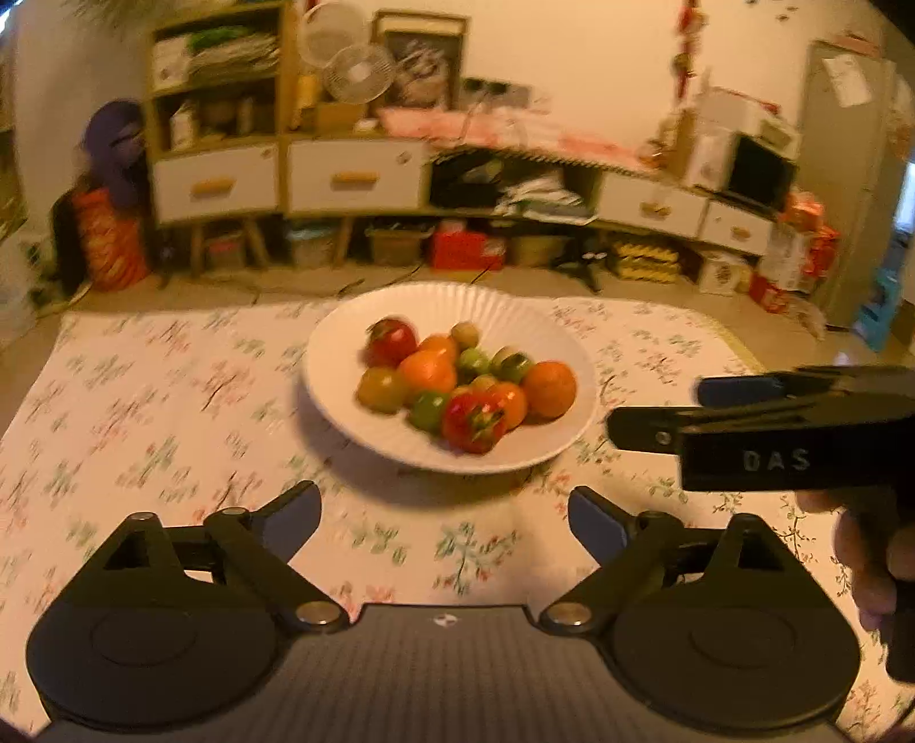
### How wide does the hand have to open to take the red tomato near (474, 424)? (Unit: inches)
1.4 inches.

### I'd like the distance from the camera to the red tomato near (474, 424). (Unit: inches)
9.1 inches.

### Tell me how far it is between the fan near (360, 73) and the red tomato near (474, 424). (Unit: inches)
45.4 inches.

### between the white plate near (506, 320) and the fan near (360, 73) which is further from camera
The fan.

